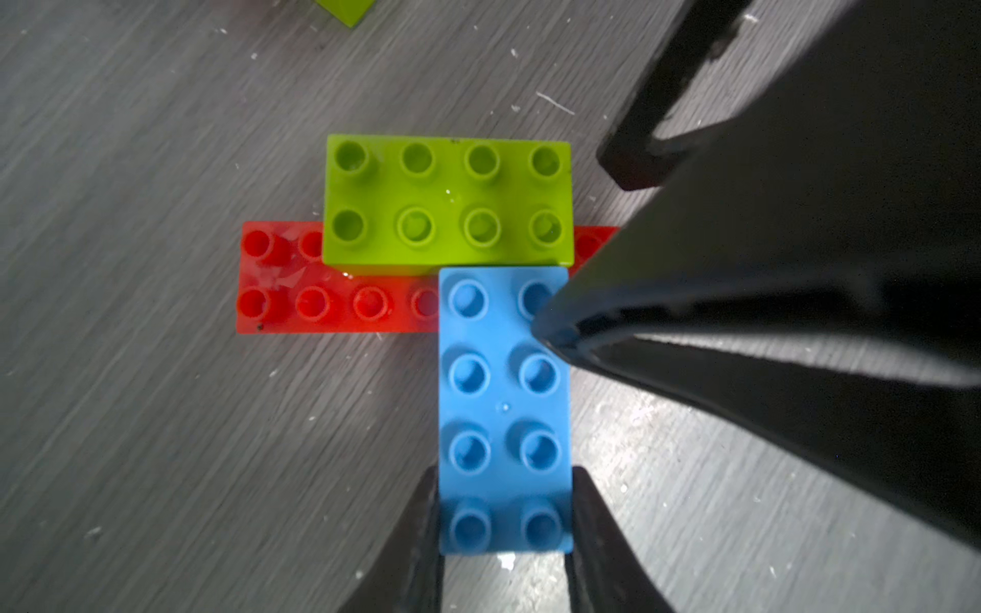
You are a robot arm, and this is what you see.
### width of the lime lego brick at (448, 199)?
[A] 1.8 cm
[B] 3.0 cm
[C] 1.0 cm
B

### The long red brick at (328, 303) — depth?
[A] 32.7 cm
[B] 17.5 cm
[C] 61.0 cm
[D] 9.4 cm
D

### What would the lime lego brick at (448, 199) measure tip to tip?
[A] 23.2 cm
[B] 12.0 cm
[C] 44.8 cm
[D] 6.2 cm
D

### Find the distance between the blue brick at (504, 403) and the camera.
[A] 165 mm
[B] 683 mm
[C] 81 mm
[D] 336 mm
C

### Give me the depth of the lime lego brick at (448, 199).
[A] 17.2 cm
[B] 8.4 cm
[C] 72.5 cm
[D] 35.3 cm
B

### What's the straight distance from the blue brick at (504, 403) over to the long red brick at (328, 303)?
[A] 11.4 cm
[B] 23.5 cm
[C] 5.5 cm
C

